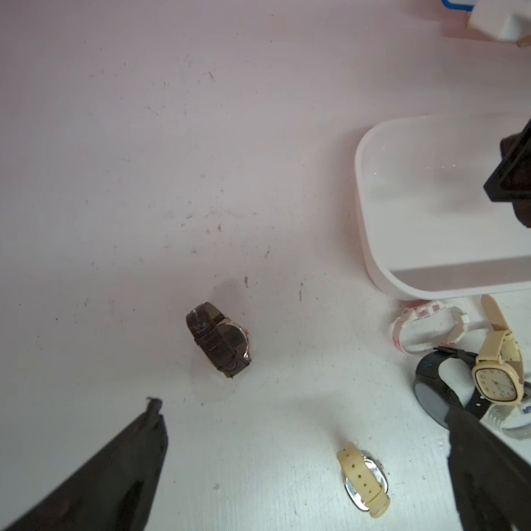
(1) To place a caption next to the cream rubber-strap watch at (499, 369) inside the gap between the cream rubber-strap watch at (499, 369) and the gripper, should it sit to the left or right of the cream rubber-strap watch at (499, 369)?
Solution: Left.
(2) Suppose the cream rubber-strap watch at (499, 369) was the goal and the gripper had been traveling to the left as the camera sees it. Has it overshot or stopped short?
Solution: Overshot.
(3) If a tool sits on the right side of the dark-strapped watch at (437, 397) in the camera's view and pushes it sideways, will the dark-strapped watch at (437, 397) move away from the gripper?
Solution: No.
